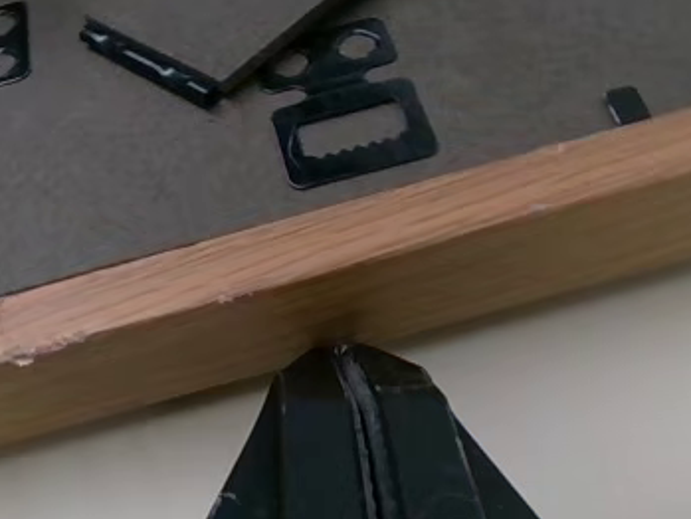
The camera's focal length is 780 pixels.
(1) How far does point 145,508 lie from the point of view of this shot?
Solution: 106 mm
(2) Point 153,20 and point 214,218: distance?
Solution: 39 mm
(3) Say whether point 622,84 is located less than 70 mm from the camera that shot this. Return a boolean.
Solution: false
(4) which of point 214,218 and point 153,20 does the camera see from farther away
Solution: point 153,20
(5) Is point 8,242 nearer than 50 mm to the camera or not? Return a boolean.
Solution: false
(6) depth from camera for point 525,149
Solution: 99 mm
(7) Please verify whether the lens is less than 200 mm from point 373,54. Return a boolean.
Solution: true
